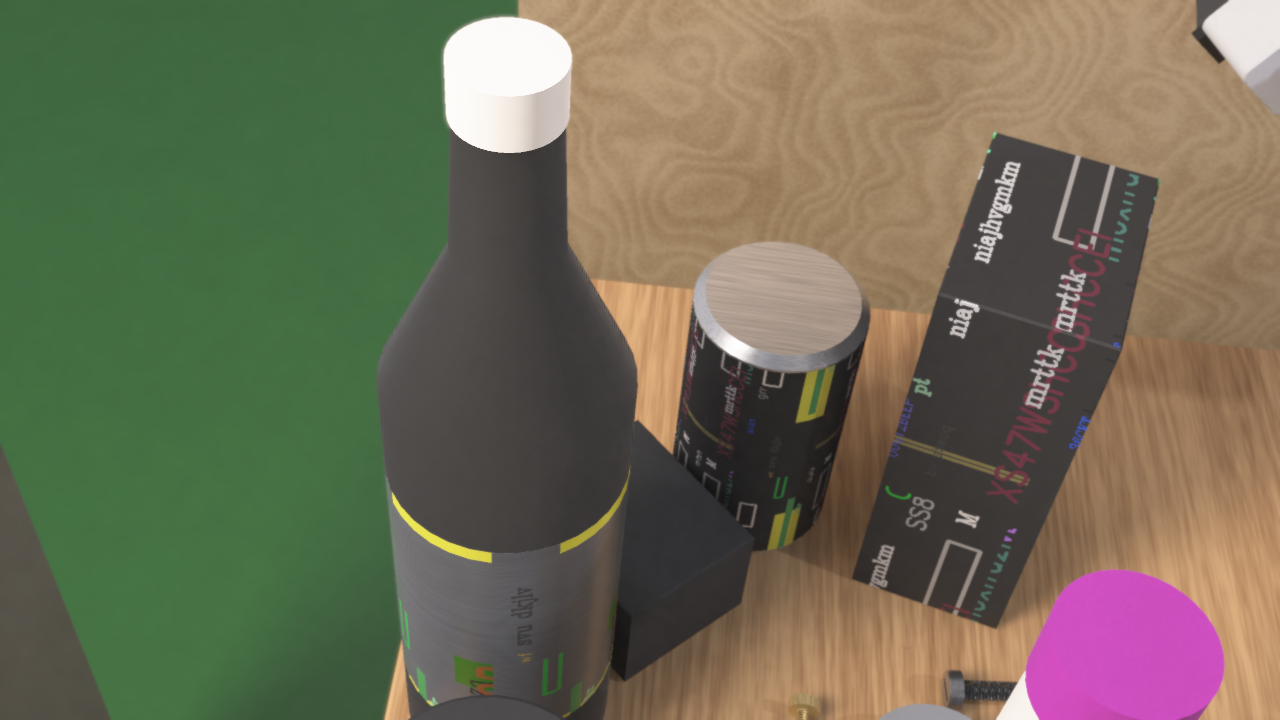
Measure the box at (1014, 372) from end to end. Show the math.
Physical size ≈ 19.0 cm
Opposite edges: (942, 610), (1080, 156)
Apparent size = √((1080 - 942)² + (610 - 156)²) = 475 px
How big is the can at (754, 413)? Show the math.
Physical size ≈ 11.1 cm
Opposite edges: (730, 512), (797, 244)
Apparent size = √((797 - 730)² + (512 - 244)²) = 276 px
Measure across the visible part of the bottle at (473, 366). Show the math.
Physical size ≈ 7.4 cm
Opposite edges: (378, 365), (636, 370)
Apparent size = √((636 - 378)² + (370 - 365)²) = 258 px
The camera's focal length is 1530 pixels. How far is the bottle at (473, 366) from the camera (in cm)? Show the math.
Distance from the camera = focal length × physical size / apparent size = 1530 × 7.4 / 258 = 43.9 cm
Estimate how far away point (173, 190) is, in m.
1.755
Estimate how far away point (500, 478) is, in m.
0.421
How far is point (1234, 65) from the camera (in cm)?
63.8
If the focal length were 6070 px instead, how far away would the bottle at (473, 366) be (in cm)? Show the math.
Distance from the camera = focal length × physical size / apparent size = 6070 × 7.4 / 258 = 174.1 cm
